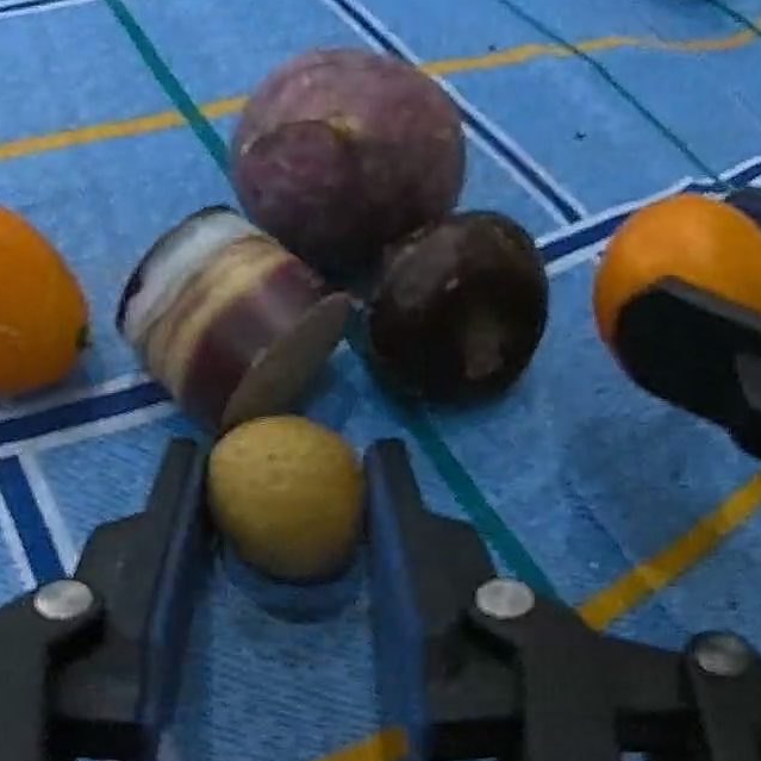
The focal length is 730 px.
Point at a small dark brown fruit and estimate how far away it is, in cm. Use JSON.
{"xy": [456, 303], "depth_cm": 13.0}
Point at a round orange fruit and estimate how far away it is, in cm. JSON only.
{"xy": [688, 255], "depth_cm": 10.0}
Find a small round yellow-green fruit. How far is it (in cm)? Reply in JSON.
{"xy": [286, 496], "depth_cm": 10.7}
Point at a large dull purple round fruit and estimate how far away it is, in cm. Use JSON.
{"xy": [349, 154], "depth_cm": 13.3}
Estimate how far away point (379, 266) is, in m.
0.137
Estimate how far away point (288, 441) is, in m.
0.112
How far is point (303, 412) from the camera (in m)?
0.142
